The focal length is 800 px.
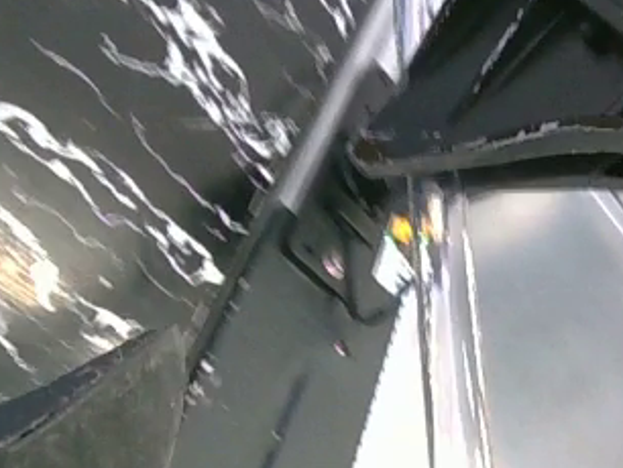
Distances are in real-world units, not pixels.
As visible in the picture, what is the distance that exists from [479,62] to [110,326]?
0.827 ft

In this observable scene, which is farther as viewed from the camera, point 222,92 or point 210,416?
point 222,92

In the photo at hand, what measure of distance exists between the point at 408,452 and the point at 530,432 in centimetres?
15.3

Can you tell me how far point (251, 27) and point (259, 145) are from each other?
0.285 feet

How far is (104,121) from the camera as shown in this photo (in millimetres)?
442

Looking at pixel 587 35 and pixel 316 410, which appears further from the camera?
pixel 316 410

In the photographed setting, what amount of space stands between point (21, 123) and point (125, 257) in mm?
81

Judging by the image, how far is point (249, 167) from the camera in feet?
1.650

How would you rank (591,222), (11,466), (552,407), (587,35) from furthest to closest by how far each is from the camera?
(591,222)
(552,407)
(587,35)
(11,466)

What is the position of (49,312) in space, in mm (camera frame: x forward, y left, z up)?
(387, 119, -37)

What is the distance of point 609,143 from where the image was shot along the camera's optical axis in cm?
19.6

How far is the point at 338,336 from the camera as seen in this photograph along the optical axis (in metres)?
0.504

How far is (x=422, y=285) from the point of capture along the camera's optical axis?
23.2cm

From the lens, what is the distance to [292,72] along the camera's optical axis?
0.559m

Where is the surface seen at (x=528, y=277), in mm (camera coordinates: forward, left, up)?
(688, -193, -39)

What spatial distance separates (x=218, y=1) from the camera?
20.85 inches

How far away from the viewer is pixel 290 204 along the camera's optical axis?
0.516 m

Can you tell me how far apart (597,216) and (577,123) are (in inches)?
26.47

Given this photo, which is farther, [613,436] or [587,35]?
[613,436]

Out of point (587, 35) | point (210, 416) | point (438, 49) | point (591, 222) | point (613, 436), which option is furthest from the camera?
point (591, 222)

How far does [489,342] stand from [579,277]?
0.628 feet

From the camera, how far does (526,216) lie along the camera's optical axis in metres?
0.718

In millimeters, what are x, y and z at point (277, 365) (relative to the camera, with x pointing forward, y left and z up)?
(465, 18, -76)
